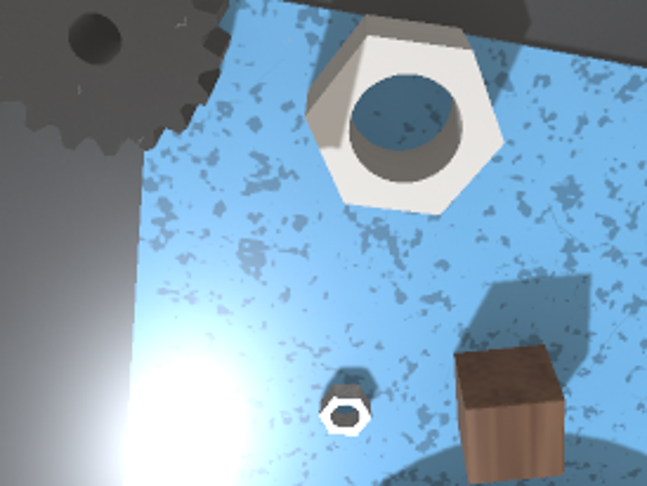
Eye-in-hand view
what's the real distance the block at [508, 414] to the gear at [74, 48]
Answer:
approx. 5 inches
what's the real distance the nut at [345, 421] to pixel [204, 31]
Answer:
approx. 5 inches
what's the real distance pixel [88, 211] to pixel [619, 199]
Answer:
approx. 5 inches
what's the real distance pixel [622, 239] to pixel [423, 10]
Answer:
approx. 3 inches
what's the real distance pixel [234, 64] to pixel [478, 291]
Answer:
approx. 3 inches
Check which of the gear at [74, 48] and the nut at [345, 421] is farther from the camera.
Answer:
the nut
The block at [508, 414] — depth?
Answer:
approx. 8 inches
Tell me if pixel [234, 64] is nearer to the camera than 5.2 inches. Reply YES or NO.
Answer:
NO
